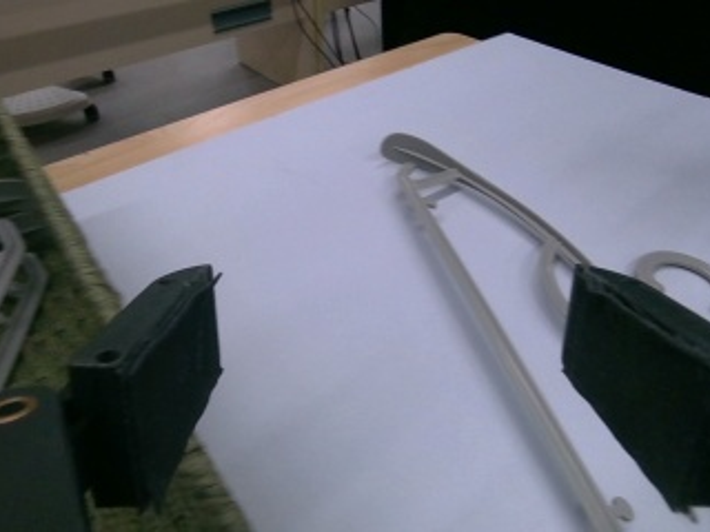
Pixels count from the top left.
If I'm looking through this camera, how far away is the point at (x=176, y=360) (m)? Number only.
0.078

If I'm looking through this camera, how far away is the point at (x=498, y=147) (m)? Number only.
0.460

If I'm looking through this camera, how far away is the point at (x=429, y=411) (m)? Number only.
0.261

